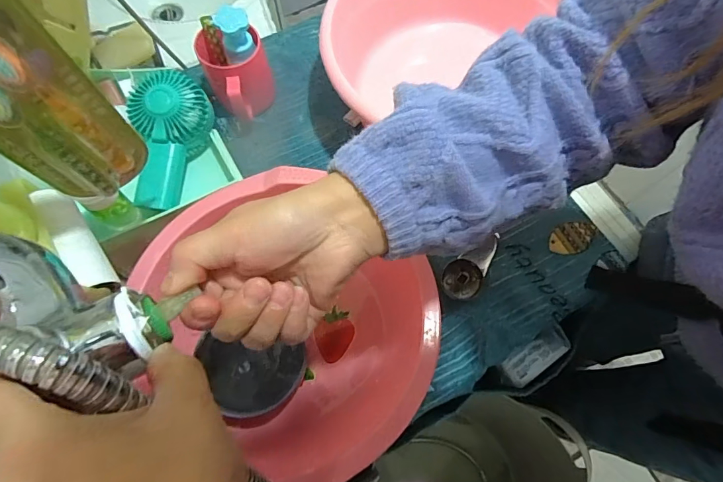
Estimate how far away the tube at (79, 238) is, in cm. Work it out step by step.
Opposite edges: (43, 189), (100, 288)
True size ≈ 9.3 cm
Apparent size = √((100 - 43)² + (288 - 189)²) = 114 px
Focal length ≈ 400 px
Depth = focal length · true size / apparent size = 400 · 9.3 / 114 = 32.6 cm
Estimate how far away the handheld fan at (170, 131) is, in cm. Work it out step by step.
Opposite edges: (160, 68), (172, 209)
True size ≈ 14.5 cm
Apparent size = √((172 - 160)² + (209 - 68)²) = 142 px
Depth = focal length · true size / apparent size = 400 · 14.5 / 142 = 40.8 cm
